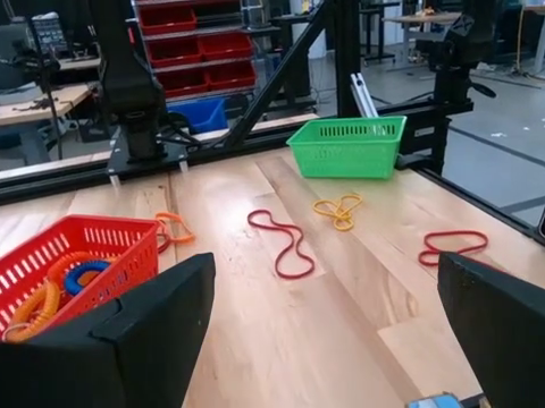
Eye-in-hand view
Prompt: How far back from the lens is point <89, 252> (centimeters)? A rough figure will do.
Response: 38 cm.

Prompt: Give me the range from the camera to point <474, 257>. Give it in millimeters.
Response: Roughly 326 mm from the viewpoint.

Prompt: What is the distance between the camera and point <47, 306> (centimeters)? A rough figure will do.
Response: Its depth is about 30 cm.

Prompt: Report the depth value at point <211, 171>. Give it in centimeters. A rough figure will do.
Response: 59 cm or so.

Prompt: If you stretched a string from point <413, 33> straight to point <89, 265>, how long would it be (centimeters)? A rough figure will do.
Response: I get 485 cm.

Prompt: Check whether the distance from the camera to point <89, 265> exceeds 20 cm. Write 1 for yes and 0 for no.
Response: 1

